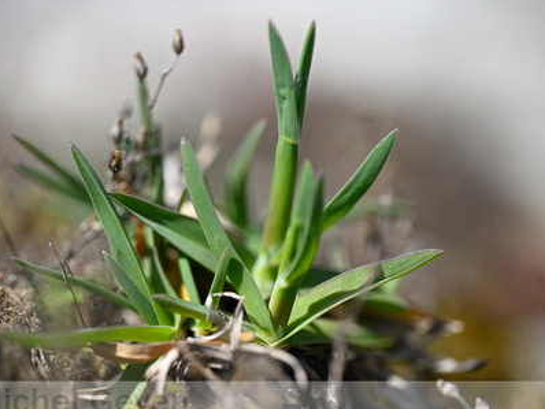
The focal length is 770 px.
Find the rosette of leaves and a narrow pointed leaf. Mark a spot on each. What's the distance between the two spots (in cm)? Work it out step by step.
Rosette of leaves: at (221, 245), depth: about 10.9 cm
Narrow pointed leaf: at (222, 240), depth: about 10.8 cm
Gap across the image: about 0.1 cm
Depth gap = 10.9 - 10.8 = 0.1 cm
Total distance = sqrt(gap across the image^2 + depth gap^2) = sqrt(0.1^2 + 0.1^2) = 0.1 cm
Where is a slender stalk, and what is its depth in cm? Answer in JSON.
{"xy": [285, 148], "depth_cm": 11.3}
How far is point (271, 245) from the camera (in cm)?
12.4
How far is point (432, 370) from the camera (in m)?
0.144
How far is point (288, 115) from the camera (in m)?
0.110
